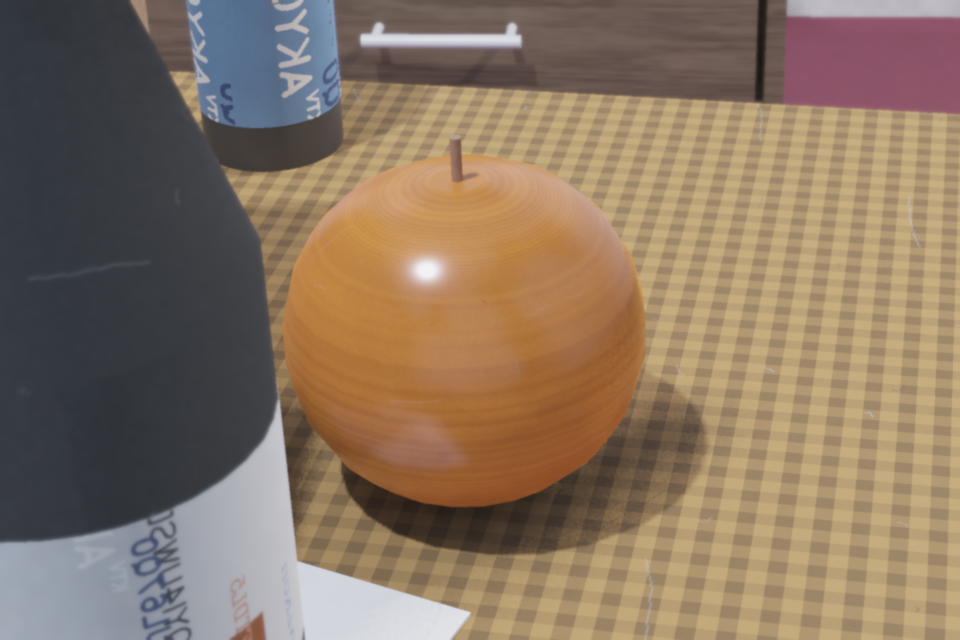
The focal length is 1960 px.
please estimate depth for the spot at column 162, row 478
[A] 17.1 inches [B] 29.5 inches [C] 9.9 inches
C
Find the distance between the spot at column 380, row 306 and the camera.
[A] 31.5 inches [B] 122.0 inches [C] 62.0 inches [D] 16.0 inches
D
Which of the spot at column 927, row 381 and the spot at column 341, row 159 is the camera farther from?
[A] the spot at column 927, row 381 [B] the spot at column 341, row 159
B
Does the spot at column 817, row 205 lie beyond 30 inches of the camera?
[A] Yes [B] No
B
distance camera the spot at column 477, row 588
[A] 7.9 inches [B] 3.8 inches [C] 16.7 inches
C
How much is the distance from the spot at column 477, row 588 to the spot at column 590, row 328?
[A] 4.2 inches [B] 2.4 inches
B
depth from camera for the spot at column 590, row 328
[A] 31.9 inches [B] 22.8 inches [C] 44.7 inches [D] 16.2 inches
D
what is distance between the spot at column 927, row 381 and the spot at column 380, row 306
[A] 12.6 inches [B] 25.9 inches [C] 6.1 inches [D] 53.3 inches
C
